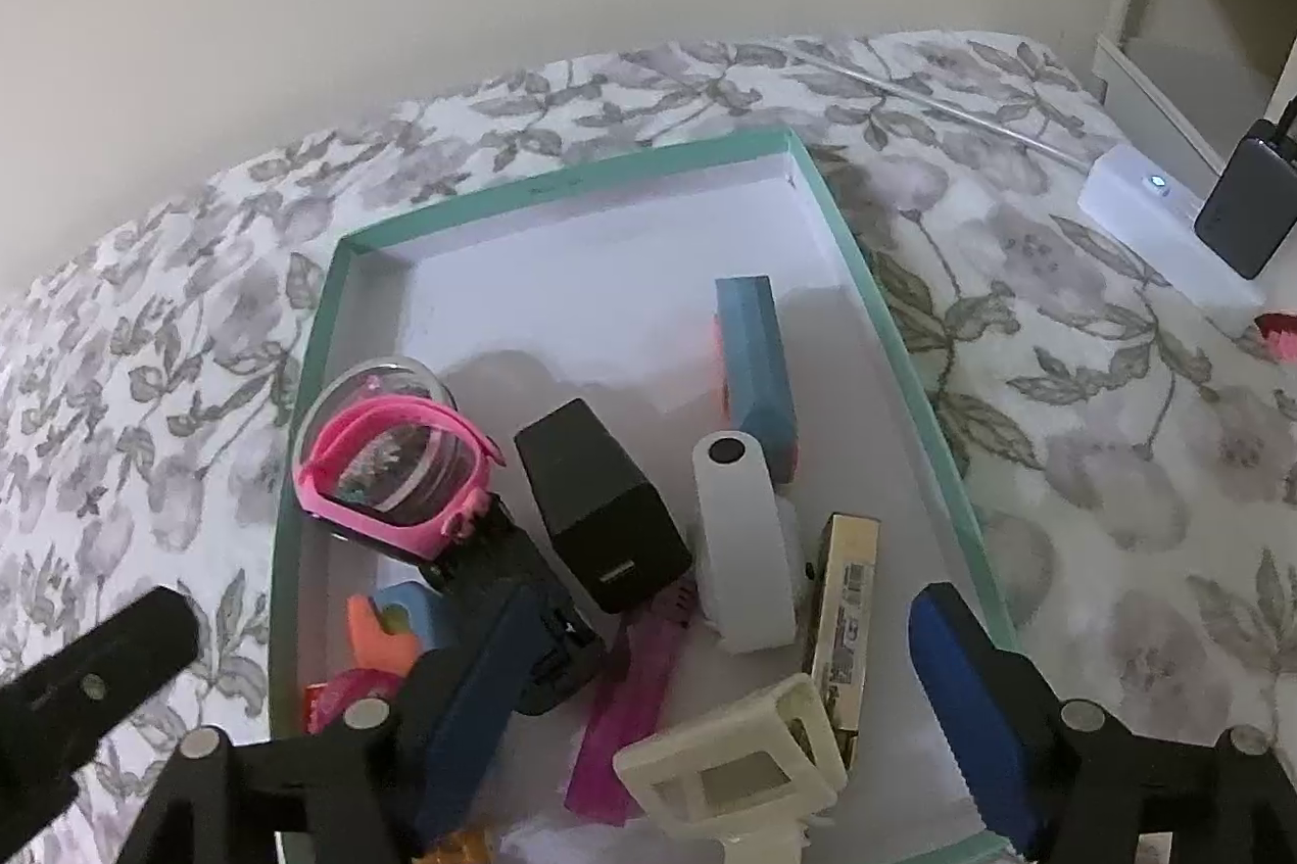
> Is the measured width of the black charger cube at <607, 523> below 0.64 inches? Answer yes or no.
no
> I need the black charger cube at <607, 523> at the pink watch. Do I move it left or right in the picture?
left
